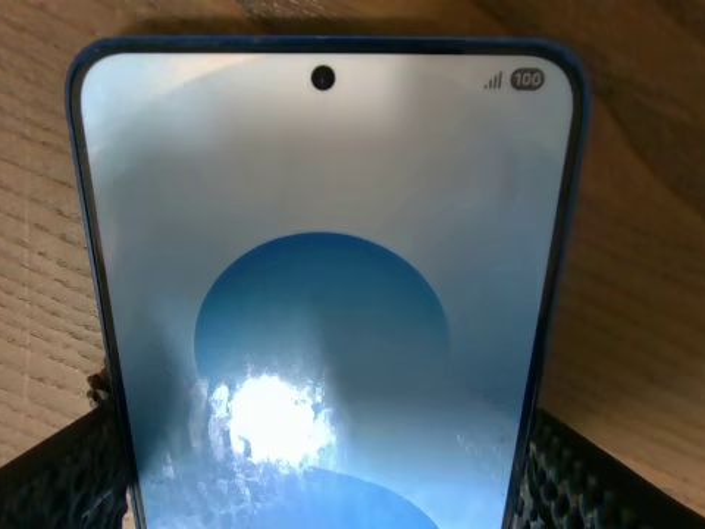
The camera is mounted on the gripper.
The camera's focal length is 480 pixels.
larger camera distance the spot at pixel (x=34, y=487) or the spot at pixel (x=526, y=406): The spot at pixel (x=526, y=406).
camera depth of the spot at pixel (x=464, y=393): 8.3 cm.
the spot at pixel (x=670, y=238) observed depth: 8.6 cm.
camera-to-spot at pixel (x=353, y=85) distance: 6.5 cm.
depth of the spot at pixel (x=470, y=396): 8.3 cm.
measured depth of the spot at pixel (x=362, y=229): 7.3 cm.
